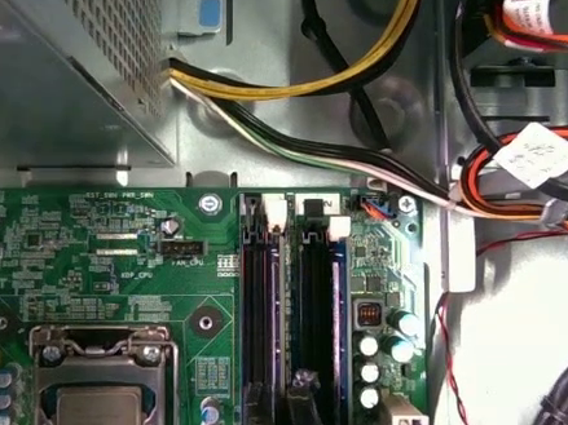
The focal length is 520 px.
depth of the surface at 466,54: 19.8 cm.
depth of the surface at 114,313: 18.4 cm.
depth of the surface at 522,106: 20.5 cm.
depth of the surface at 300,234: 18.4 cm.
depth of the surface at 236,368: 18.2 cm.
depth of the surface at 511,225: 21.2 cm.
